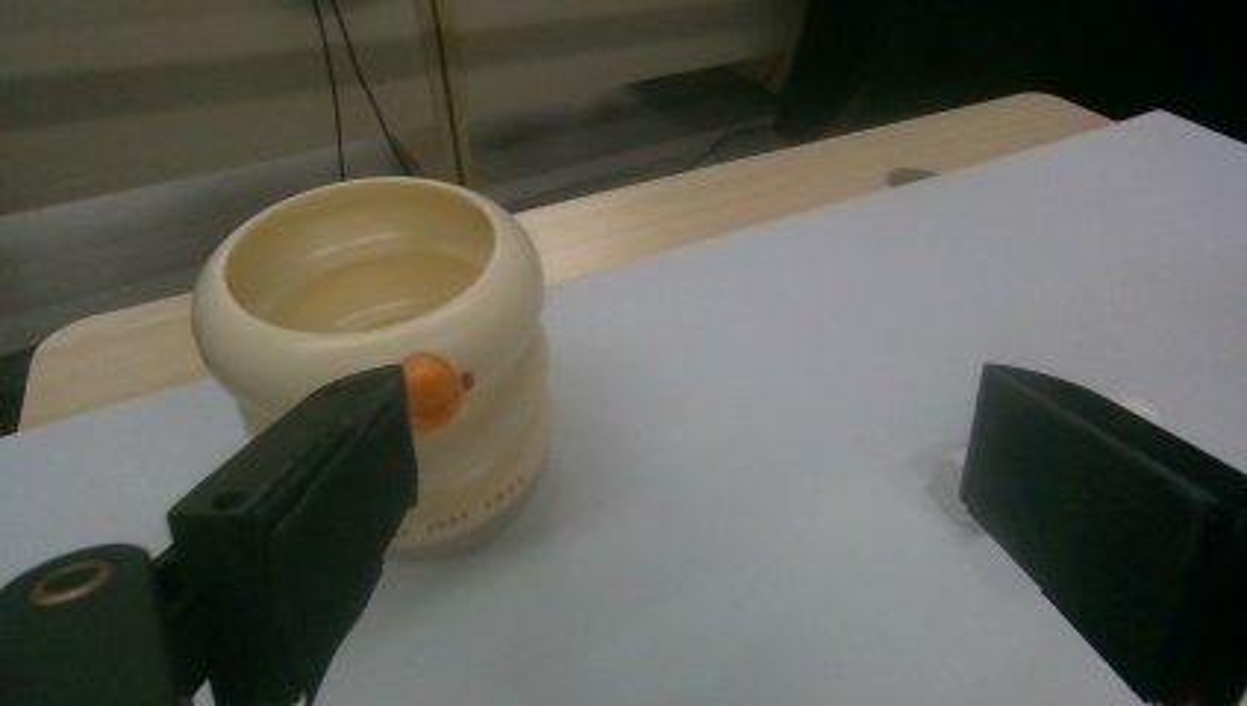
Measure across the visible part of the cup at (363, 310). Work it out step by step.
Physical span ~ 12.6 cm
Opposite edges: (250, 220), (545, 455)
Span in the image = sqrt((545 - 250)**2 + (455 - 220)**2) = 377 px
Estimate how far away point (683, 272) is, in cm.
35.0
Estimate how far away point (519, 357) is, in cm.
19.8
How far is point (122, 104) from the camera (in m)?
1.06
